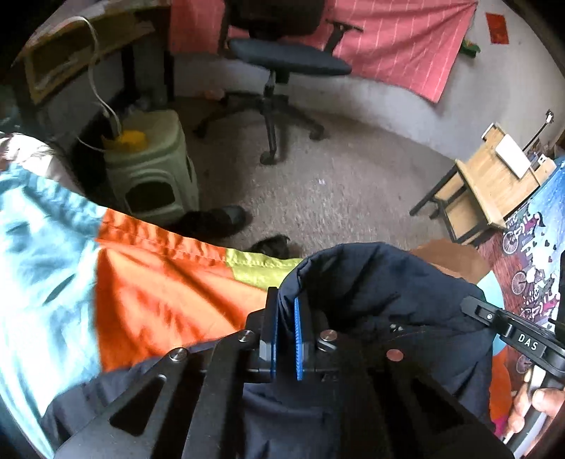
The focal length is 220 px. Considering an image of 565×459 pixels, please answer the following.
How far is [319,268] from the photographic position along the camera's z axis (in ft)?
0.448

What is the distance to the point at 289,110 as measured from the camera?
994 millimetres

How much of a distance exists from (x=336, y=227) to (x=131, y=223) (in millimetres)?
754

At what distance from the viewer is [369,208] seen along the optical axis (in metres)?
0.969

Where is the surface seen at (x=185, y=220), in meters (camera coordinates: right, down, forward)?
(-0.315, -0.056, 0.646)

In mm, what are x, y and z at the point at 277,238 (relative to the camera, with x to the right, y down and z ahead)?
(-20, 0, 670)

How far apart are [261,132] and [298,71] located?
0.470 metres

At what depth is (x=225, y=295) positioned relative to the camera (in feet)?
0.670

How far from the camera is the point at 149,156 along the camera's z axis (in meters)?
0.428

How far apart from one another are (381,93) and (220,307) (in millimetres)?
1615

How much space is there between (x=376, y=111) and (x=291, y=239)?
1239mm

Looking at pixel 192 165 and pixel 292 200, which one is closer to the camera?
pixel 192 165

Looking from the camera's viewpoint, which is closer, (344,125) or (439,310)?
(439,310)

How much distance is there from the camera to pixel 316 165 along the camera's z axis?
101.3cm

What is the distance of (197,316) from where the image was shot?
0.582ft

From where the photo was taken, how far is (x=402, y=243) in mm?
918

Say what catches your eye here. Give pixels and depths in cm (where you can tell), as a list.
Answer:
- wooden side table (494, 180)
- dark navy jacket (382, 289): 16.9 cm
- black office chair (286, 60): 55.8 cm
- desk (70, 53)
- green plastic stool (151, 169): 45.5 cm

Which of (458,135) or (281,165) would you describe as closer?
(281,165)
